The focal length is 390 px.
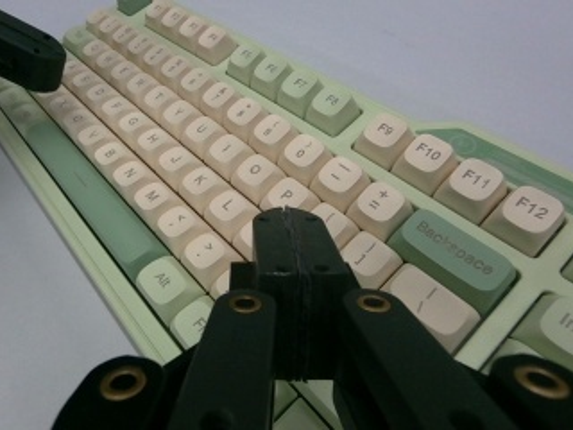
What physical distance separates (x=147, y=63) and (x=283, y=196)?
0.404 feet

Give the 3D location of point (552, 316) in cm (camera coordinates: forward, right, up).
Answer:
(11.5, 7.4, -2.8)

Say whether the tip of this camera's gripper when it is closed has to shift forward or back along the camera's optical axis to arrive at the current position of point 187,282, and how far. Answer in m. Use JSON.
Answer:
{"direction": "forward", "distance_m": 0.024}

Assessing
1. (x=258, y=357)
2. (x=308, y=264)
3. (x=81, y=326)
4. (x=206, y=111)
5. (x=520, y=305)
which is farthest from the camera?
(x=206, y=111)

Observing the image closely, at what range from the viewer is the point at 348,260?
134 mm

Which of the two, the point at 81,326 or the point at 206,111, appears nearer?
the point at 81,326

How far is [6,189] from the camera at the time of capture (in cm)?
20.7

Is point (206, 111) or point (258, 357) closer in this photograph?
point (258, 357)

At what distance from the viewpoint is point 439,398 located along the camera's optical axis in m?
0.048

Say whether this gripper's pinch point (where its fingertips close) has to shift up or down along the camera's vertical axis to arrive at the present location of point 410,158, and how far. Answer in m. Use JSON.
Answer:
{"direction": "up", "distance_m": 0.027}

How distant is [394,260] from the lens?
132 mm

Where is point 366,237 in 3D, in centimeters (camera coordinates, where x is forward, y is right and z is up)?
(13.7, 2.7, -0.8)

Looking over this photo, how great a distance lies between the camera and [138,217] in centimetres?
16.0

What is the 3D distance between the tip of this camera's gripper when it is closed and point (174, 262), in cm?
5.1

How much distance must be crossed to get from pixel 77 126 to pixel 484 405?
20.3 cm

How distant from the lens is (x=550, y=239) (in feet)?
0.443

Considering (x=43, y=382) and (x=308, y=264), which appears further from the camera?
(x=43, y=382)

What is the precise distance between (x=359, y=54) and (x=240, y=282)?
0.689 feet

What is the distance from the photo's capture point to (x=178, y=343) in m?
0.129

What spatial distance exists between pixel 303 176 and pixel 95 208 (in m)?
0.089

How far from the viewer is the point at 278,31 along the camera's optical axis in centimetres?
27.5

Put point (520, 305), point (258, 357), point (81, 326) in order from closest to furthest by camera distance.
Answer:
point (258, 357)
point (520, 305)
point (81, 326)

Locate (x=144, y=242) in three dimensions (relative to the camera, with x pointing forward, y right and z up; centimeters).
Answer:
(14.7, -5.6, -1.1)

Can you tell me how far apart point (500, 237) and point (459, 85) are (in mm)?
123

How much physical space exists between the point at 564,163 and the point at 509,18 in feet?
0.402

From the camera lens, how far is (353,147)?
16.6cm

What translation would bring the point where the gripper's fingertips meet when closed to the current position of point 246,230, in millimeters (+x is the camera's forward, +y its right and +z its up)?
(32, -13, 1)
